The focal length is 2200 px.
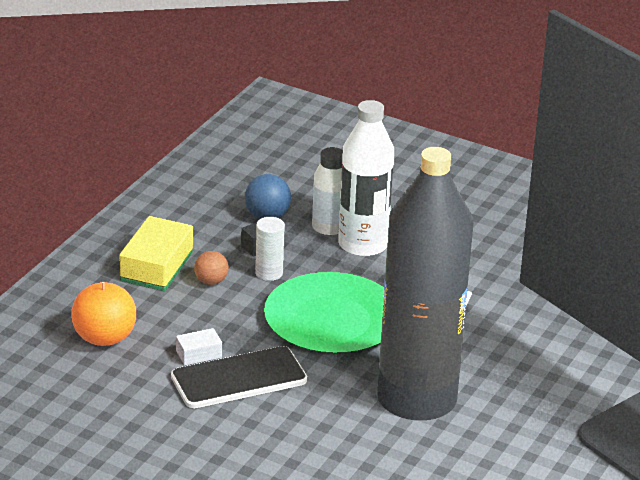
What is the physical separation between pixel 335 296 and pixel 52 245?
178.2 centimetres

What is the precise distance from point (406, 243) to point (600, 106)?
0.806 feet

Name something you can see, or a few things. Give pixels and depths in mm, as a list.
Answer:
- block (199, 346): 2436 mm

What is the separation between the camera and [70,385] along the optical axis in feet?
7.889

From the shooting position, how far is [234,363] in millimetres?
2435

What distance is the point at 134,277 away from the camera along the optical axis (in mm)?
2560

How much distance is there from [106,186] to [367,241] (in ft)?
6.166

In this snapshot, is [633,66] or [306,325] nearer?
[633,66]

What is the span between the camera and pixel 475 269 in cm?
261.9

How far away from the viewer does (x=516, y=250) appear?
265.6 cm

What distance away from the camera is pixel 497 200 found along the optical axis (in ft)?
9.011

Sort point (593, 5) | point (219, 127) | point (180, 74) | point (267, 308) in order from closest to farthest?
1. point (267, 308)
2. point (219, 127)
3. point (180, 74)
4. point (593, 5)

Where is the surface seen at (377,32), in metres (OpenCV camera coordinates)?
(0.131, -0.473, 5.014)

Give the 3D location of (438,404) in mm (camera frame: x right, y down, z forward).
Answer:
(128, 177, 2371)

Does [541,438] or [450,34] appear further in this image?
[450,34]

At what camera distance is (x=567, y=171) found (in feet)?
7.690

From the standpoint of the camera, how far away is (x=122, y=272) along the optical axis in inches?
100.86

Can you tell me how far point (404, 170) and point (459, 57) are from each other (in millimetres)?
2168
